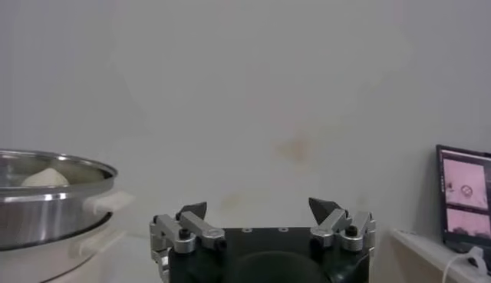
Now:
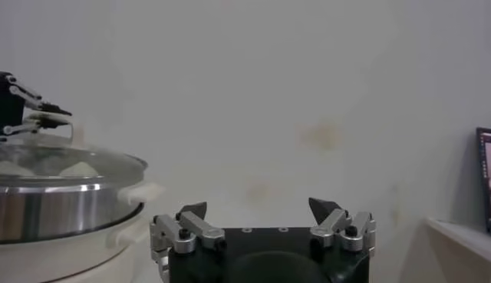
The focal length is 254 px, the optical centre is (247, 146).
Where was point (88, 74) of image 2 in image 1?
[64, 78]
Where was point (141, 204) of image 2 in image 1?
[109, 213]
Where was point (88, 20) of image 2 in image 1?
[67, 24]
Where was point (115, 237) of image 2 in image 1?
[78, 247]
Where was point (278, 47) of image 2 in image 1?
[255, 61]
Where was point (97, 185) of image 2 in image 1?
[62, 194]
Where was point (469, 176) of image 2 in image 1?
[429, 190]
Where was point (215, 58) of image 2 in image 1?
[194, 69]
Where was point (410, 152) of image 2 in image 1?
[376, 166]
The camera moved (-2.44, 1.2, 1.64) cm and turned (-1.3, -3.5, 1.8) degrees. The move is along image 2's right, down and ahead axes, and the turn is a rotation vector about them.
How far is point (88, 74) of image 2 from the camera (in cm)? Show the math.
Same point in image 1: (64, 78)
Lens distortion: small
Without the rotation = (64, 78) rotated by (1.3, 3.5, -1.8) degrees = (84, 80)
Shift in y = 80 - 74 = 6 px, too small to triangulate
Estimated depth ≈ 72.3 cm
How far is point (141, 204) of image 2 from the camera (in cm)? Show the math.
Same point in image 1: (109, 213)
Lens distortion: small
Without the rotation = (109, 213) rotated by (1.3, 3.5, -1.8) degrees = (131, 209)
Shift in x = 131 - 141 = -10 px
Pixels from centre = 131 - 247 = -116 px
Depth = (focal length * move right - pixels from centre * move ahead) / shift = (254 * (-2.44) - (-116) * 1.64) / (-10) = (-619.76 - (-190.24)) / (-10) = -429.52 / (-10) = 43.0 cm
